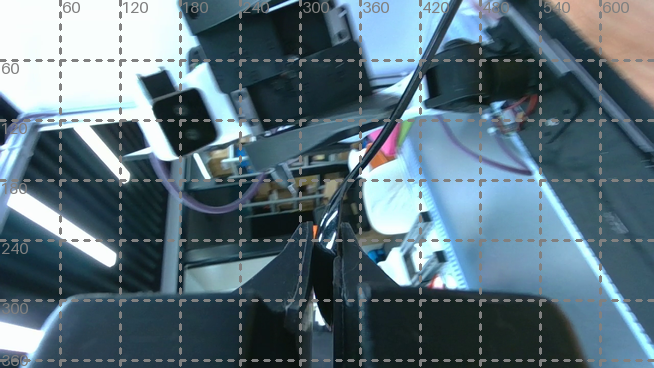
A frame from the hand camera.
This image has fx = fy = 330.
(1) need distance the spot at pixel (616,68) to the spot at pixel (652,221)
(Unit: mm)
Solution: 161 mm
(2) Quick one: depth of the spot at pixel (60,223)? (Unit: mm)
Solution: 2803 mm
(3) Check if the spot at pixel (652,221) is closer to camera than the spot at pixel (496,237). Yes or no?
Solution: Yes
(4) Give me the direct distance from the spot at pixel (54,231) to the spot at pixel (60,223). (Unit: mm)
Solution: 86 mm
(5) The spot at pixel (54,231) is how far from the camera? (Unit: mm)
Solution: 2749 mm
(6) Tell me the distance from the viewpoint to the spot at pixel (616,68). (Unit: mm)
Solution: 345 mm
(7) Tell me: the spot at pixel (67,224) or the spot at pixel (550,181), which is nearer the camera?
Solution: The spot at pixel (550,181)
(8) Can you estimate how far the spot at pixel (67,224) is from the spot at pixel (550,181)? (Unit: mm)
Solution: 3546 mm
